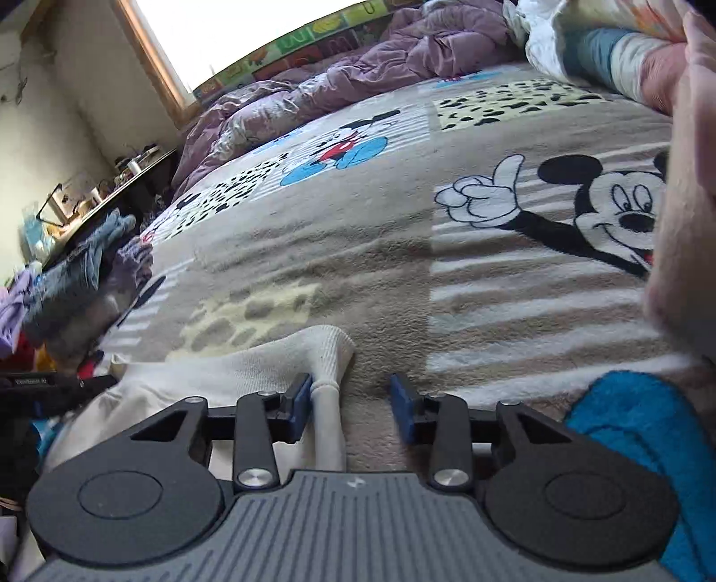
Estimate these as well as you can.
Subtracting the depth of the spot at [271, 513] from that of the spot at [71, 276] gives 285mm.
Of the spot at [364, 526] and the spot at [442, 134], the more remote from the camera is the spot at [442, 134].
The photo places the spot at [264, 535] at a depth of 42mm.
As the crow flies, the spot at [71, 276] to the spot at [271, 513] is 471mm.
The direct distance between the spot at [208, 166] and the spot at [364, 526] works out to 1427mm.
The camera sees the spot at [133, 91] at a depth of 1336mm.
